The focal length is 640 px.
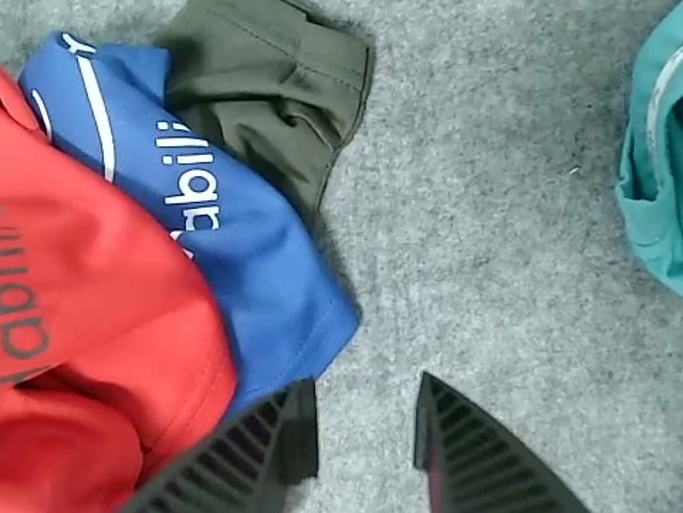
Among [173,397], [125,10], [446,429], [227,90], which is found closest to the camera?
[446,429]

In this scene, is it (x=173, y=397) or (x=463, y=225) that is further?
(x=463, y=225)

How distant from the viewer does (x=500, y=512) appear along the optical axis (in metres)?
0.090

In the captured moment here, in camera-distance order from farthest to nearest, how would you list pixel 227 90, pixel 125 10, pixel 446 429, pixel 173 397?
pixel 125 10 → pixel 227 90 → pixel 173 397 → pixel 446 429

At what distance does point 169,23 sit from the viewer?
0.264 metres

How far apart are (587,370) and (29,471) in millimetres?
198

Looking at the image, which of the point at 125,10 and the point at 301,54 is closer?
the point at 301,54

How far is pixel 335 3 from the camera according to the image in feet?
0.849

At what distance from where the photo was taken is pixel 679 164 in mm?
225

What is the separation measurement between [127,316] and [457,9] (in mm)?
166

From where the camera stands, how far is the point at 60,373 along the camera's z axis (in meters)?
0.214

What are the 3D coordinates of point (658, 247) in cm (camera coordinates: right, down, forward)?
(10.7, -0.3, 21.6)

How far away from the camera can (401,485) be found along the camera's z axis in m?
0.263

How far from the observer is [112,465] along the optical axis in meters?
0.218

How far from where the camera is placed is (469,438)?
0.109 meters

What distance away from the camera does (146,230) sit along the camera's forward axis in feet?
0.743

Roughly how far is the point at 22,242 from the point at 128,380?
57 millimetres

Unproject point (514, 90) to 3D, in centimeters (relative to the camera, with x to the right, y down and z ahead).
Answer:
(6.6, -6.3, 24.7)

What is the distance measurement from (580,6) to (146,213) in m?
0.176

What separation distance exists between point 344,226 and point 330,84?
0.056 metres

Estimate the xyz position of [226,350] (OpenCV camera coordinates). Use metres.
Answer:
(-0.042, 0.034, 0.233)

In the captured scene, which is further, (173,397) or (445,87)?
(445,87)

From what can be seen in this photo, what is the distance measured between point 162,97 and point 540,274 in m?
0.156
